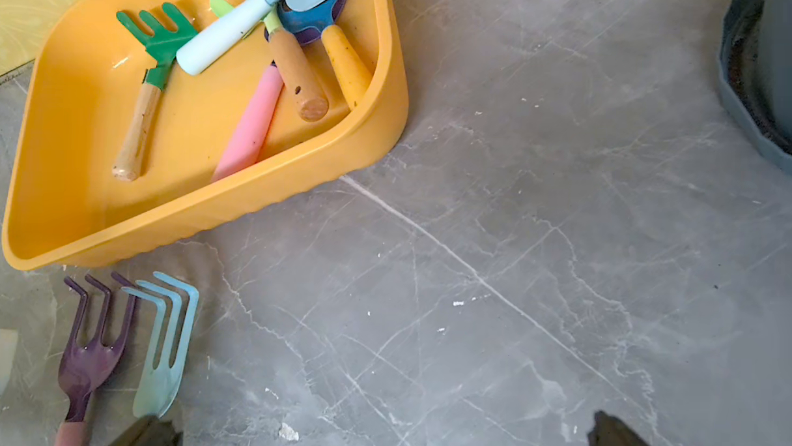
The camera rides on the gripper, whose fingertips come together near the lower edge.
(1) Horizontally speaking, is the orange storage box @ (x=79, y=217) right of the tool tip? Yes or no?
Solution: No.
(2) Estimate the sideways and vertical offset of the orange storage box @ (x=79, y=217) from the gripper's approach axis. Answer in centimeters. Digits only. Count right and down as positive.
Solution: -26.9, 11.7
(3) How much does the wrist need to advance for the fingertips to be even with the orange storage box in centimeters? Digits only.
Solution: 29.0
